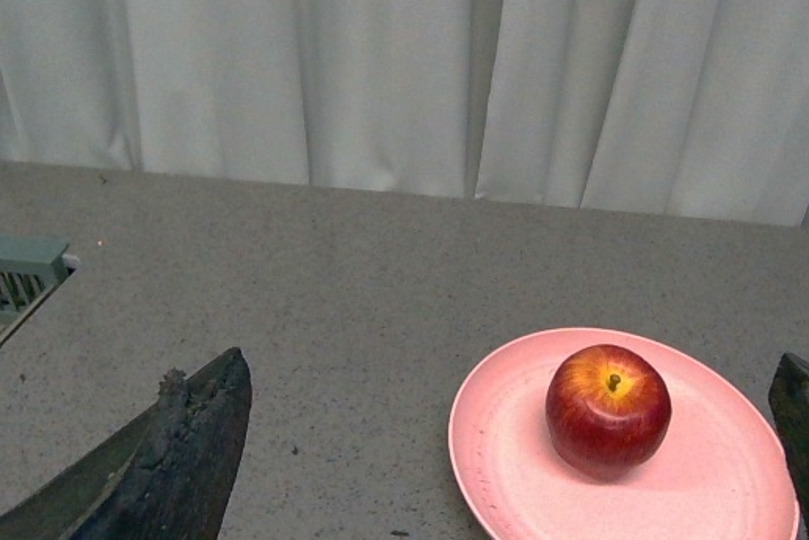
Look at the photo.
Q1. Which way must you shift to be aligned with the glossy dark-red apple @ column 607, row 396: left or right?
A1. right

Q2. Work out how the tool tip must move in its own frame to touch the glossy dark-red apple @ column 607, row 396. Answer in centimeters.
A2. 8.9 to the right, then 20.1 down, then 21.4 forward

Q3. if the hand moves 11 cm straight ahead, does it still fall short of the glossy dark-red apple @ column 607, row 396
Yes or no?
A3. yes

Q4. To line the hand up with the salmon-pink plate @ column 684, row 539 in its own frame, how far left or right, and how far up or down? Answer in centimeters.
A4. 13.5 to the right, then 27.2 down

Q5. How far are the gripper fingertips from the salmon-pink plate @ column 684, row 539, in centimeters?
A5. 34.5

